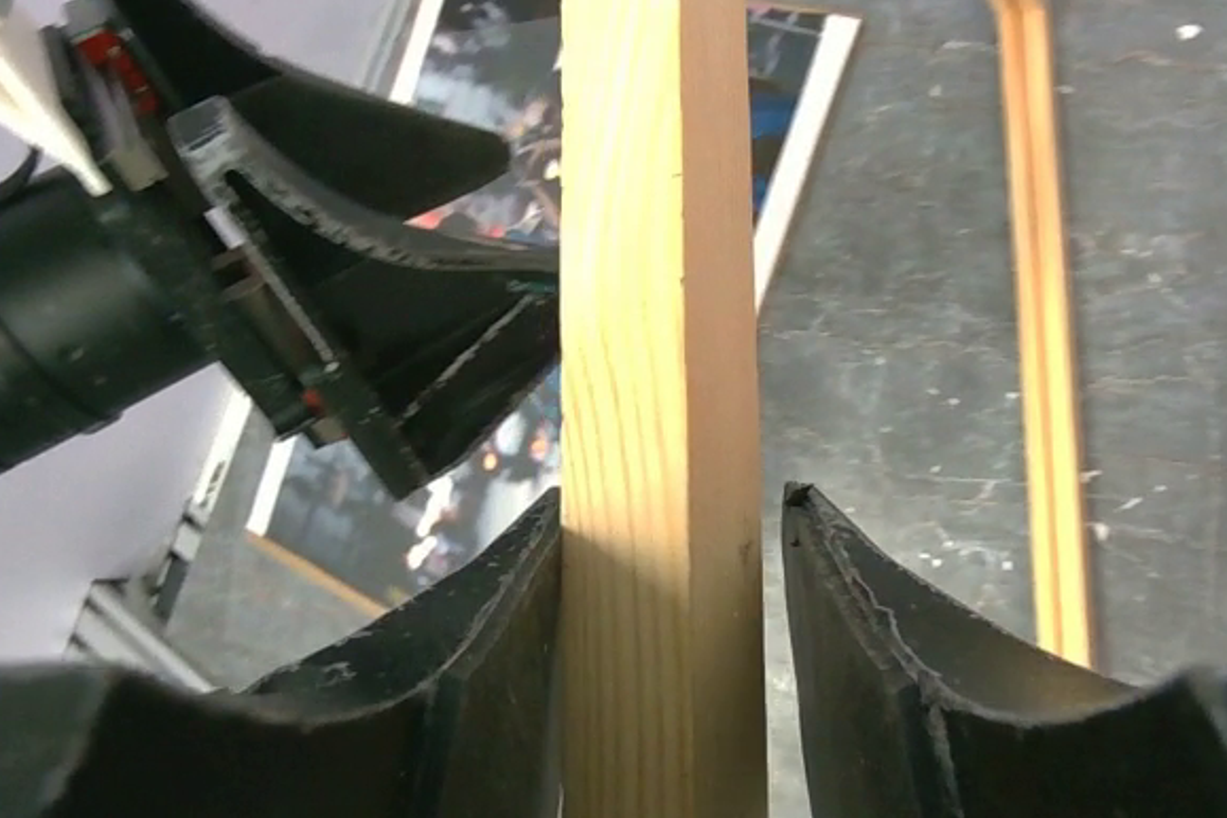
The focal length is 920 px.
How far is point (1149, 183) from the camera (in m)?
0.40
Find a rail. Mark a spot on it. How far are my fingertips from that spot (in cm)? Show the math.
Where the fingertips would meet: at (682, 505), depth ≈ 15.0 cm
Rail: at (660, 208), depth ≈ 12.3 cm
Forward = object depth - fingertip depth = 12.3 - 15.0 = -2.7 cm
Right of the fingertips ≈ -0.3 cm
Down from the fingertips ≈ -4.3 cm
Total distance = sqrt(forward^2 + right^2 + down^2) = sqrt((-2.7)^2 + (-0.3)^2 + (-4.3)^2) = 5.1 cm
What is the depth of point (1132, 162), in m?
0.41
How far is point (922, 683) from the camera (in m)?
0.07
